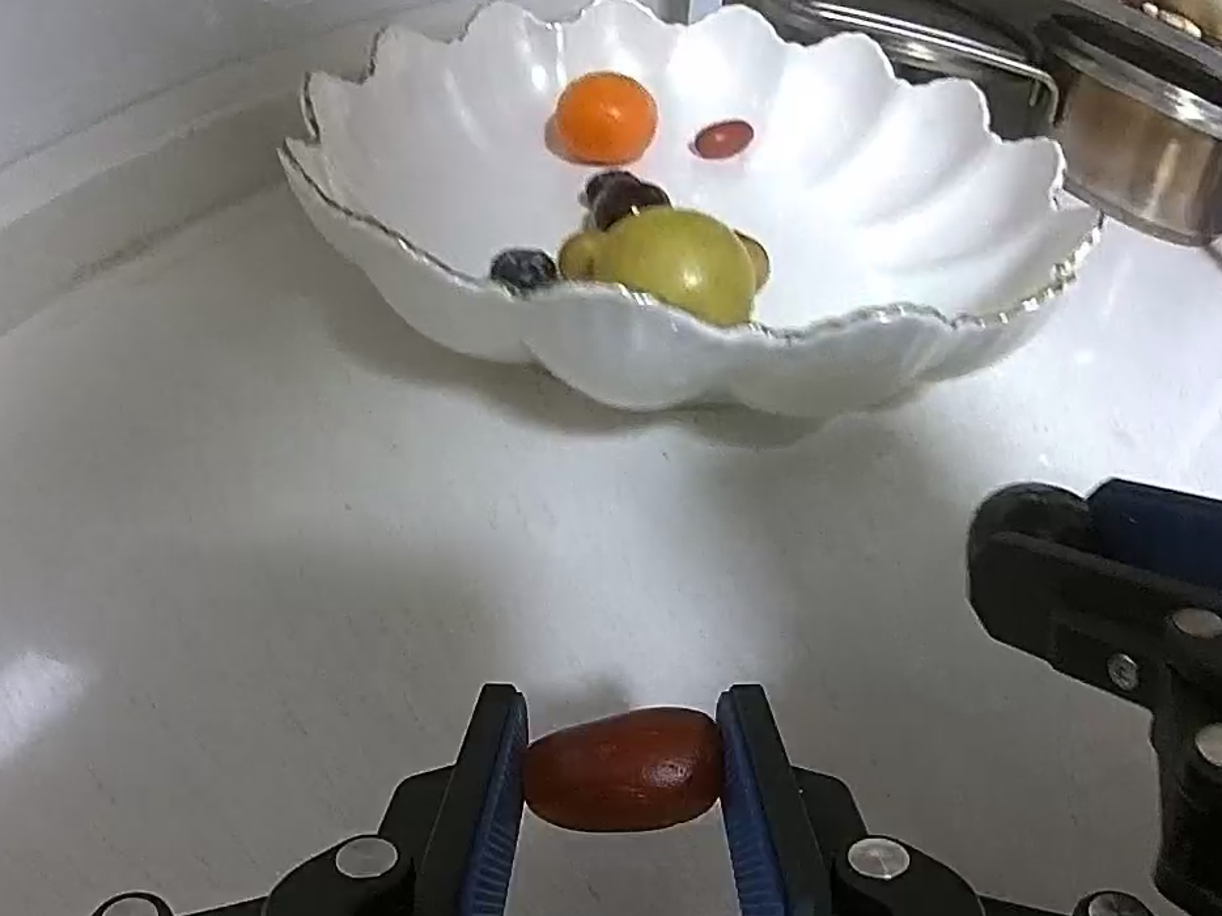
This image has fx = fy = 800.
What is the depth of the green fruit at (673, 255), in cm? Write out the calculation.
Actual span ≈ 4.6 cm
Endpoints: (607, 229), (757, 288)
Span in pixels = √((757 - 607)² + (288 - 229)²) = 161 px
Distance = focal length · actual span / span in pixels = 800 · 4.6 / 161 = 22.9 cm
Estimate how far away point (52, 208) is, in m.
0.25
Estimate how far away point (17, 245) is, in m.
0.25
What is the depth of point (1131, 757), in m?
0.17
